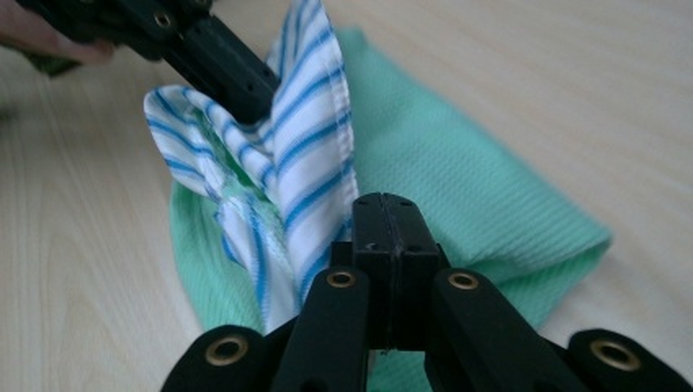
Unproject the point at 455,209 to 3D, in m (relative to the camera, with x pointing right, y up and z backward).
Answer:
(0.041, -0.005, -0.132)

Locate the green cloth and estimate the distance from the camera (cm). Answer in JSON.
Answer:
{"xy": [458, 182], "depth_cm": 14.4}

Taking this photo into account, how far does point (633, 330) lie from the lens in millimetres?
117

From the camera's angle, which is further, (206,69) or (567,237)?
(206,69)

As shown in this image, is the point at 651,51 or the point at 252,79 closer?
the point at 252,79

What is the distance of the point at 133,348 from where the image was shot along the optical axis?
0.460 ft

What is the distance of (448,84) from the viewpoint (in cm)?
19.0

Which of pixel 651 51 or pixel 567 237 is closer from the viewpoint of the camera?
pixel 567 237

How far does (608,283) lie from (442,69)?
0.426ft

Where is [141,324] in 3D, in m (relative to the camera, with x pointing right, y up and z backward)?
(-0.084, -0.053, -0.145)

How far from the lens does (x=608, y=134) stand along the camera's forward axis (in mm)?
158

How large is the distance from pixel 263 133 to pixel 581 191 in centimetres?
13.0

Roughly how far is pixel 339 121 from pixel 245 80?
4.6 centimetres

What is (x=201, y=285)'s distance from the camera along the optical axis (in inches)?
5.75

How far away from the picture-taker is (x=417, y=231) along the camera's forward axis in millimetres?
81

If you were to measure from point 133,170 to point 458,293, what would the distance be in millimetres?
191

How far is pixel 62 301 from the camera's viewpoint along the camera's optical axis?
15.7 cm

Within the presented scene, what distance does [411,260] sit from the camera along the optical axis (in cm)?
7.3

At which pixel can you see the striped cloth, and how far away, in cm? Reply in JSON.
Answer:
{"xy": [306, 164], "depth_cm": 10.4}
